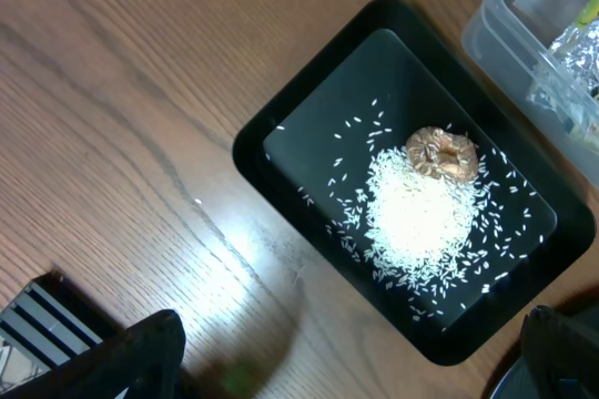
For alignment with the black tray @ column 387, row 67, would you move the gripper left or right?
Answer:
Confirmed: right.
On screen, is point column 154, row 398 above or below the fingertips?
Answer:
In the frame, point column 154, row 398 is below the fingertips.
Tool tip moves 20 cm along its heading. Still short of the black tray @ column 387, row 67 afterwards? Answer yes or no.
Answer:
Yes
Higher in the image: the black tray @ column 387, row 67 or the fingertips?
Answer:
In the image, the black tray @ column 387, row 67 appears higher than the fingertips.
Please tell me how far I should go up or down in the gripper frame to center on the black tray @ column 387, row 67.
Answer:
It's 3.8 cm up in the gripper's frame.
